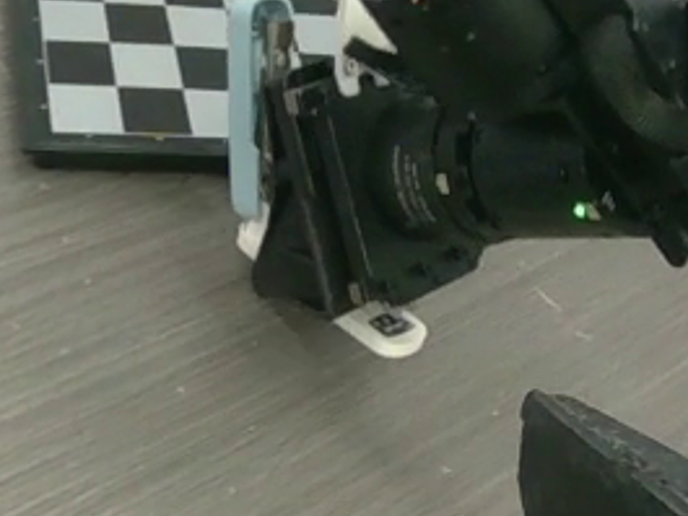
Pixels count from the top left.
Q1. Please verify whether the lens is less than 10 inches from pixel 128,193. (Y/N)
A1. N.

Q2. Seen from the camera, which is farther off, pixel 673,175 or pixel 294,442? Reply in plain English.
A2. I'd go with pixel 294,442.

Q3. Estimate depth: pixel 136,439. Use inches. Roughly is fine. Reply in plain English.
A3. The depth is 18 inches.

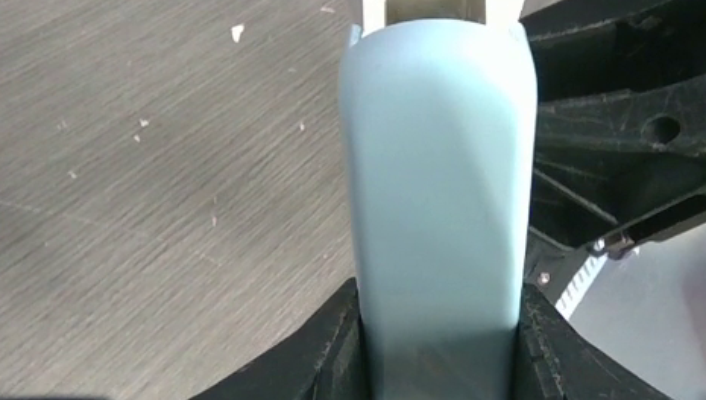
Q4. Please verify whether the lens is less than 8 inches from pixel 198,203. (Y/N)
A4. N.

Q5. Seen from the camera, which is farther off, pixel 561,161 or pixel 380,87? Reply in plain English.
A5. I'd go with pixel 561,161.

Q6. Estimate depth: pixel 658,221. Use inches. Roughly is fine. Reply in plain English.
A6. The depth is 8 inches.

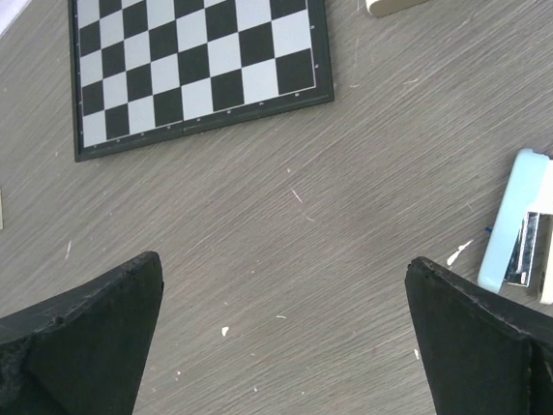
Q7. Please verify whether the lens is less than 9 inches from pixel 415,61. (Y/N)
A7. N.

Q8. Seen from the camera, which is farther off, pixel 72,17 or pixel 363,393? Reply in plain English.
A8. I'd go with pixel 72,17.

Q9. Estimate depth: pixel 299,374. Use inches. Roughly is fine. Reply in plain English.
A9. The depth is 15 inches.

